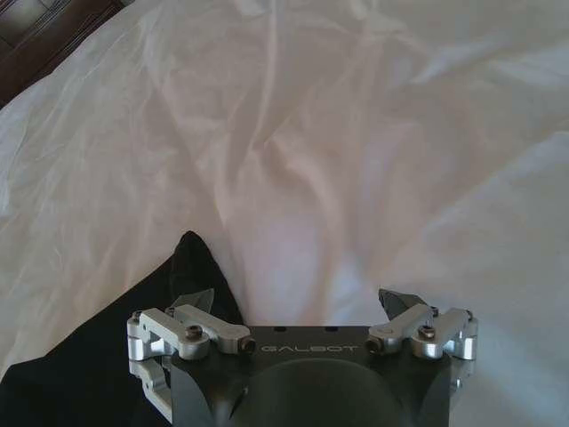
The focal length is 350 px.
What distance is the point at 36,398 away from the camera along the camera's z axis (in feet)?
0.956

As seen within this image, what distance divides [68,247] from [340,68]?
1.315 feet

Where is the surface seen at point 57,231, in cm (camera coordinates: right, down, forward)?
(-31.3, 2.1, 48.6)

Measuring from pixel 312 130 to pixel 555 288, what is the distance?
21.6 centimetres

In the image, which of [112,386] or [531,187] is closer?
[531,187]

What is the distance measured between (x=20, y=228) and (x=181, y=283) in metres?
0.423

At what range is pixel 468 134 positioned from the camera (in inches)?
9.20

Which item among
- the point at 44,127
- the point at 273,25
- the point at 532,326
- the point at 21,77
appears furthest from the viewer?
the point at 21,77

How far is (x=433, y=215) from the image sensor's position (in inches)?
8.57

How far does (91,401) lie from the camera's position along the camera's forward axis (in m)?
0.276

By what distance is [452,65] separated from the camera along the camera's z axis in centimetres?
27.3

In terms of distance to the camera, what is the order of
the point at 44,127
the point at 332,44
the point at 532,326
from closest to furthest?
the point at 532,326
the point at 332,44
the point at 44,127

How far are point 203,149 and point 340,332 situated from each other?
0.338 meters

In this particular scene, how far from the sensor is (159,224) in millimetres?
385

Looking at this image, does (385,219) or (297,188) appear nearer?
(385,219)

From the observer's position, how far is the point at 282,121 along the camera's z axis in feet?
1.186

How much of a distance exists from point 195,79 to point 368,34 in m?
0.278

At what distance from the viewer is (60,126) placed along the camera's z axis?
29.79 inches

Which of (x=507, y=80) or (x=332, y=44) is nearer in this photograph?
(x=507, y=80)

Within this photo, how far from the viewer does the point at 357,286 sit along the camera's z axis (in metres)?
0.224

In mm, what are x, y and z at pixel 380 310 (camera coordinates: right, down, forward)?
(60, 57, 208)

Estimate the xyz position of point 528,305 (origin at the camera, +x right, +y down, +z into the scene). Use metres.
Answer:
(0.123, 0.044, 0.171)

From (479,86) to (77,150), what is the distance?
0.627 metres
